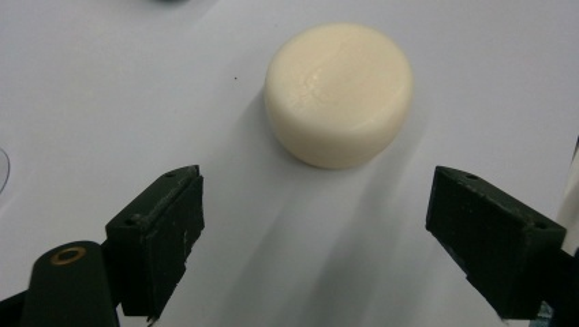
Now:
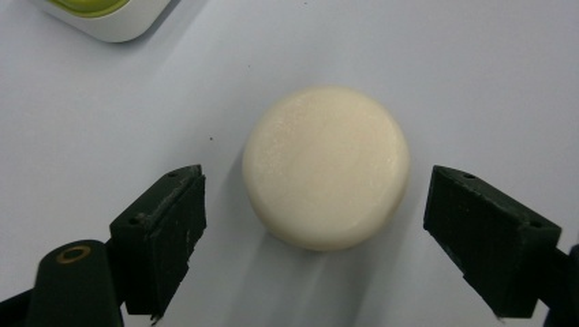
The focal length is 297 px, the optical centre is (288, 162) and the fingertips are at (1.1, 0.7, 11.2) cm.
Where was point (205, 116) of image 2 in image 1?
[232, 60]
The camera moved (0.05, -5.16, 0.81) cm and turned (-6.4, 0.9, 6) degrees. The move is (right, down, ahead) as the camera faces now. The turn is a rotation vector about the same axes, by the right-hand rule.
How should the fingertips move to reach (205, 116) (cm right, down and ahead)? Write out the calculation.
In image 1: (232, 60)
Lens distortion: small
Without the rotation = (232, 60) rotated by (6.4, -0.9, -6) degrees = (212, 28)
Parallax in y = 28 - 116 = -88 px
Pixels from centre = 28 - 162 = -134 px
Depth = (focal length * move down - pixels from centre * move ahead) / parallax = (297 * (-5.16) - (-134) * 0.81) / (-88) = (-1532.52 - (-108.54)) / (-88) = -1423.98 / (-88) = 16.2 cm
Right of the camera = (x - centre x) * depth / focal length = (205 - 288) * 16.2 / 297 = -4.5 cm
Down from the camera = (y - centre y) * depth / focal length = (116 - 162) * 16.2 / 297 = -2.5 cm
From the fingertips = (right, down, depth) - fingertips = (-4.5, -2.5, 16.2) - (1.1, 0.7, 11.2) = (-5.6, -3.2, 5.0) cm
Between the fingers? no
